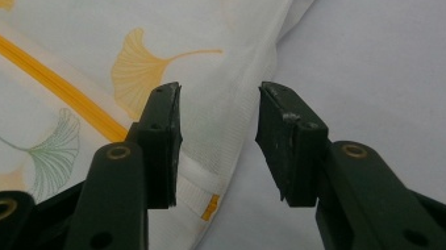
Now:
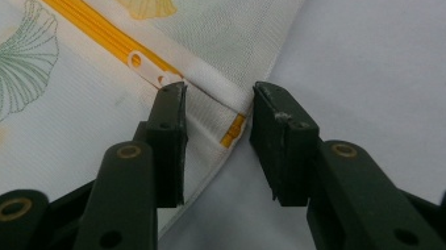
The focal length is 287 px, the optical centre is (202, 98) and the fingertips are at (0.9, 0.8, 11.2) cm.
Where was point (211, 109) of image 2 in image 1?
[193, 193]
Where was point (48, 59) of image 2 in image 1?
[72, 153]
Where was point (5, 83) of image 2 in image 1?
[45, 172]
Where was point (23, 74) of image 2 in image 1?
[57, 165]
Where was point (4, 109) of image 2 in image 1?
[44, 193]
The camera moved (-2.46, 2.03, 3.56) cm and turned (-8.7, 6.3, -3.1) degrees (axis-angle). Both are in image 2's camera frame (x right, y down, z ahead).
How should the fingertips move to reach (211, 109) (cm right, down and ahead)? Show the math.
Same point in image 1: (193, 193)
Lens distortion: small
With the camera's turn undone = (193, 193) rotated by (8.7, -6.3, 3.1) degrees = (158, 146)
Parallax in x = 158 - 211 = -53 px
Pixels from centre = 158 - 202 = -44 px
Depth = (focal length * move right - pixels from centre * move ahead) / parallax = (287 * (-2.46) - (-44) * 3.56) / (-53) = (-706.02 - (-156.64)) / (-53) = -549.38 / (-53) = 10.4 cm
Right of the camera = (x - centre x) * depth / focal length = (211 - 202) * 10.4 / 287 = 0.3 cm
Down from the camera = (y - centre y) * depth / focal length = (109 - 98) * 10.4 / 287 = 0.4 cm
Offset = (right, down, depth) - fingertips = (0.3, 0.4, 10.4) - (0.9, 0.8, 11.2) = (-0.6, -0.4, -0.8) cm
Between the fingers? yes
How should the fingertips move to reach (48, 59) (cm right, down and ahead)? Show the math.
Same point in image 1: (72, 153)
Lens distortion: small
With the camera's turn undone = (72, 153) rotated by (8.7, -6.3, 3.1) degrees = (33, 102)
Parallax in y = 102 - 59 = 43 px
Pixels from centre = 102 - 98 = 4 px
Depth = (focal length * move down - pixels from centre * move ahead) / parallax = (287 * 2.03 - 4 * 3.56) / 43 = (582.61 - 14.24) / 43 = 568.37 / 43 = 13.2 cm
Right of the camera = (x - centre x) * depth / focal length = (48 - 202) * 13.2 / 287 = -7.1 cm
Down from the camera = (y - centre y) * depth / focal length = (59 - 98) * 13.2 / 287 = -1.8 cm
Offset = (right, down, depth) - fingertips = (-7.1, -1.8, 13.2) - (0.9, 0.8, 11.2) = (-8.0, -2.6, 2.0) cm
Between the fingers? no
